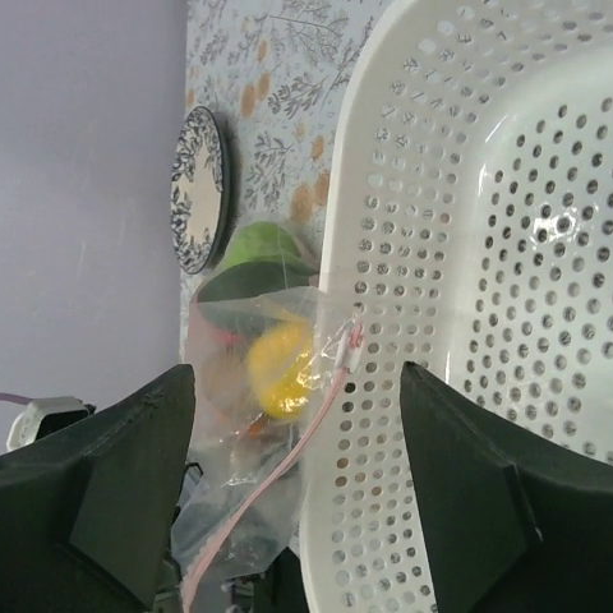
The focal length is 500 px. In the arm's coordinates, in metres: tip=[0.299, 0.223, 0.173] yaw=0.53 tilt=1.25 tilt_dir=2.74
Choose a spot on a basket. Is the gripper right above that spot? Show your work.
Basket: at (519, 230)
Going straight down, the gripper lands at: (602, 354)
Gap right in the image ≈ -0.044 m
Gap up in the image ≈ 0.062 m
Image right, in the arm's axes = (cos(yaw), sin(yaw)) = (cos(0.53), sin(0.53)) = (0.863, 0.506)
Image up, in the arm's axes = (-sin(yaw), cos(yaw)) = (-0.506, 0.863)
Move = gap right × image right + gap up × image up = -0.044 × (0.863, 0.506) + 0.062 × (-0.506, 0.863) = (-0.069, 0.031) m
New position = tip + move = (0.299, 0.223) + (-0.069, 0.031) = (0.230, 0.254) m
Length of the move = √((-0.069)² + 0.031²) = 0.076 m
Lined up (within 0.02 m)? 0.076 ≥ 0.02, so no
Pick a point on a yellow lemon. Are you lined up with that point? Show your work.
Yellow lemon: at (280, 356)
Going straight down, the gripper lands at: (602, 354)
Gap right in the image ≈ -0.147 m
Gap up in the image ≈ -0.009 m
Image right, in the arm's axes = (cos(yaw), sin(yaw)) = (cos(0.53), sin(0.53)) = (0.863, 0.506)
Image up, in the arm's axes = (-sin(yaw), cos(yaw)) = (-0.506, 0.863)
Move = gap right × image right + gap up × image up = -0.147 × (0.863, 0.506) + (-0.009) × (-0.506, 0.863) = (-0.122, -0.082) m
New position = tip + move = (0.299, 0.223) + (-0.122, -0.082) = (0.177, 0.141) m
Length of the move = √((-0.122)² + (-0.082)²) = 0.147 m
Lined up (within 0.02 m)? 0.147 ≥ 0.02, so no
